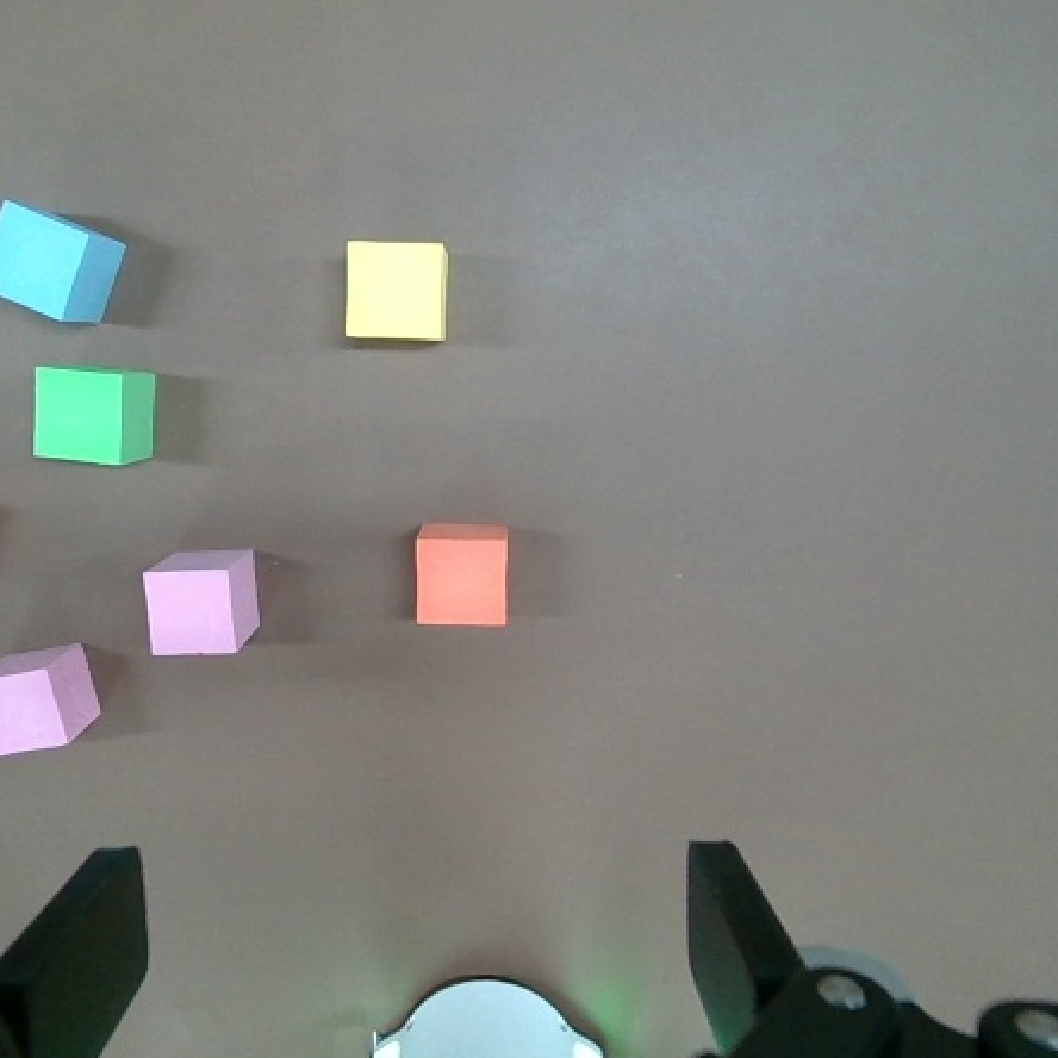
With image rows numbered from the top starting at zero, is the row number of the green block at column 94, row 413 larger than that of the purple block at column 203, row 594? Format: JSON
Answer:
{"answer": "no"}
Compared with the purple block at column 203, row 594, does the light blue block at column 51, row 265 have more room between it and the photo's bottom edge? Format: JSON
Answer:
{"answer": "yes"}
